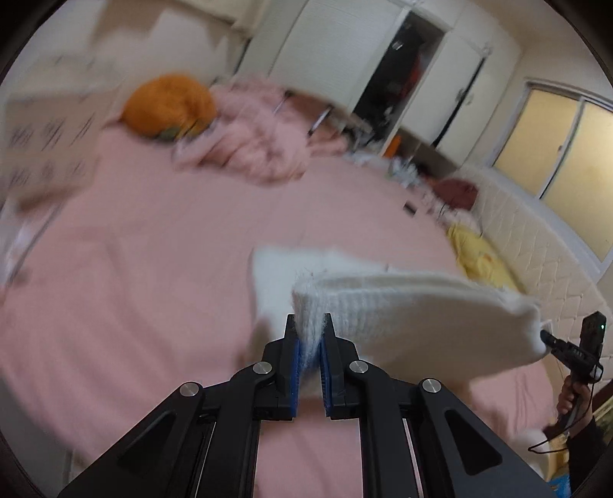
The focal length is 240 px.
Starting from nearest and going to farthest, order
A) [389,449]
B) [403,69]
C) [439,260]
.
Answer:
[389,449] < [439,260] < [403,69]

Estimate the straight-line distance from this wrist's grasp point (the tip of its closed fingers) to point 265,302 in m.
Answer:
0.23

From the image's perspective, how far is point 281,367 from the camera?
7.8cm

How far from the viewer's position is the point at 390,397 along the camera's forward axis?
61 mm

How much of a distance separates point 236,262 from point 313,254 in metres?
0.16

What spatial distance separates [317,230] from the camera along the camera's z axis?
0.59 m

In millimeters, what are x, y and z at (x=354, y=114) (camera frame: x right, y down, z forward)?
(351, -1044, 1438)

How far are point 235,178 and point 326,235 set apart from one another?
0.988 feet

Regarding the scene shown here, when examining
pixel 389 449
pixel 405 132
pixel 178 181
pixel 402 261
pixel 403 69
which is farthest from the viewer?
pixel 405 132

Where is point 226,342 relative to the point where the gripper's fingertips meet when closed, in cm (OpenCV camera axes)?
(-10.0, 6.9, 14.5)

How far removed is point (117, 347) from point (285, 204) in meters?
0.52

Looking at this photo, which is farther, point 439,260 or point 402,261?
point 439,260

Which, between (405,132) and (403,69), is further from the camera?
(405,132)

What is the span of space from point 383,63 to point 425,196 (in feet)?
3.35

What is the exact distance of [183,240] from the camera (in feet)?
1.23

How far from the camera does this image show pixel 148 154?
52.0 cm

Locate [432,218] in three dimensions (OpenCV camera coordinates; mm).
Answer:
(744, -244, 1234)

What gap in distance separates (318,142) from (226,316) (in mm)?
1097

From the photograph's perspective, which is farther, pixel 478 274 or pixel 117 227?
pixel 478 274

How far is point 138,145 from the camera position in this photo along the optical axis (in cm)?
52.8

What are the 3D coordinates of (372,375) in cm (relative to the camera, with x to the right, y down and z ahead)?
(2.3, 3.9, 7.2)

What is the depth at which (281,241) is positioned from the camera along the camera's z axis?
0.49 metres

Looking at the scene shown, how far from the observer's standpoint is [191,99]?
577 mm

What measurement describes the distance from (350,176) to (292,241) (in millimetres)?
735

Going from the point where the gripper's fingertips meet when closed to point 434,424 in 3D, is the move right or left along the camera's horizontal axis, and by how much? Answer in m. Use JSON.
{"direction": "right", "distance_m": 0.037}

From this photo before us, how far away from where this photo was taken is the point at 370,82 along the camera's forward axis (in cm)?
128.4

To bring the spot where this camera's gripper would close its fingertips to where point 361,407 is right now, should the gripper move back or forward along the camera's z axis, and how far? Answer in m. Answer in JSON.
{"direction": "back", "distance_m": 0.066}
